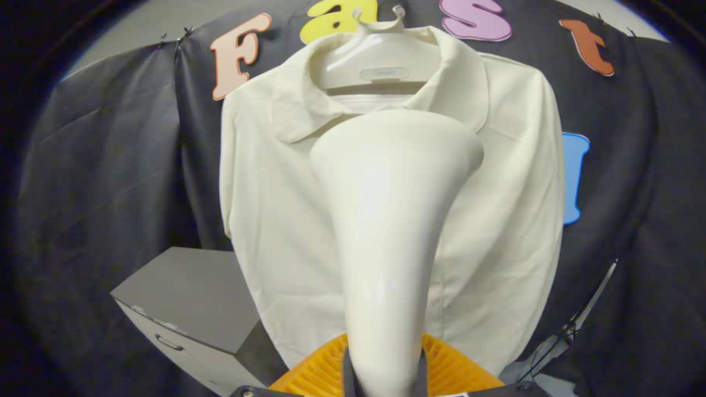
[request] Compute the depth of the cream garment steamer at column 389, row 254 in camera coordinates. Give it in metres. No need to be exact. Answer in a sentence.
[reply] The cream garment steamer at column 389, row 254 appears at a camera distance of 0.09 metres.
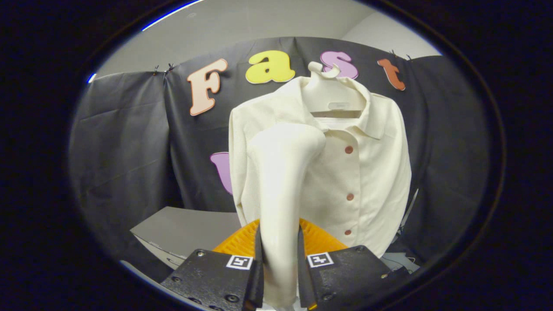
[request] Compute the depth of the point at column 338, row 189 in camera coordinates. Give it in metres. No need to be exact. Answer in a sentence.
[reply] The point at column 338, row 189 appears at a camera distance of 0.24 metres.
